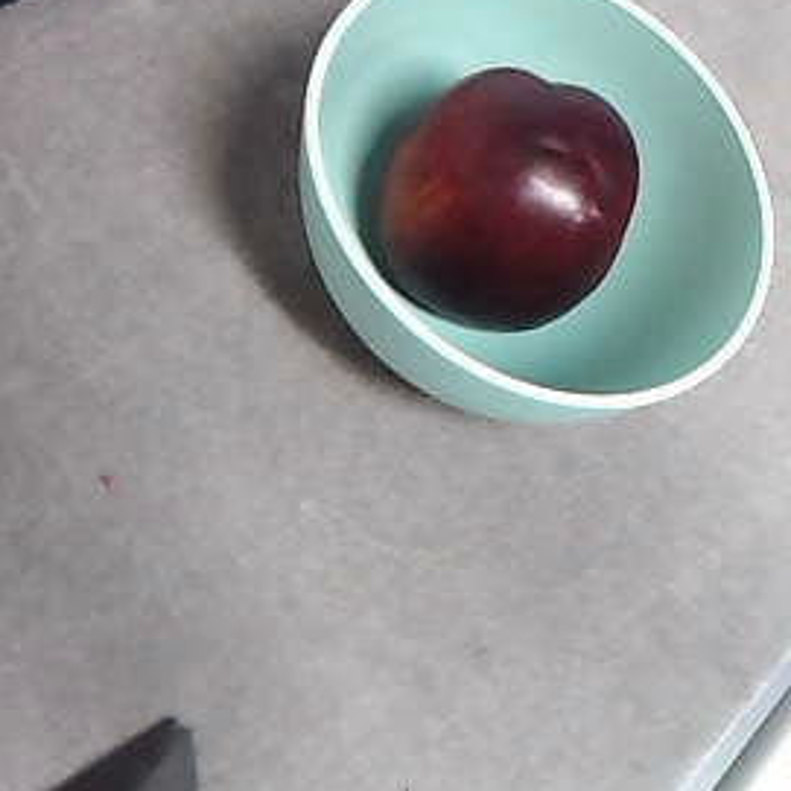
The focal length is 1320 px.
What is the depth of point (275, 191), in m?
0.34
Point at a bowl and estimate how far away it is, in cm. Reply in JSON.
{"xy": [669, 313], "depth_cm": 34.0}
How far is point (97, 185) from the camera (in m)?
0.32
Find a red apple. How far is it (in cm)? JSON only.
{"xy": [509, 188], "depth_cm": 30.3}
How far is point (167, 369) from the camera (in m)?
0.31
